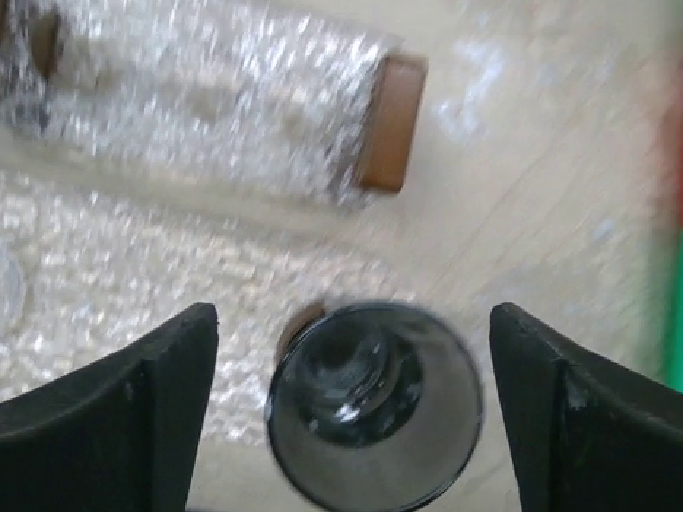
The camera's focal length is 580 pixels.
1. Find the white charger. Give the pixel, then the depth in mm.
I can't see the white charger here.
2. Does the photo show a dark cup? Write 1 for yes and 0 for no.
1
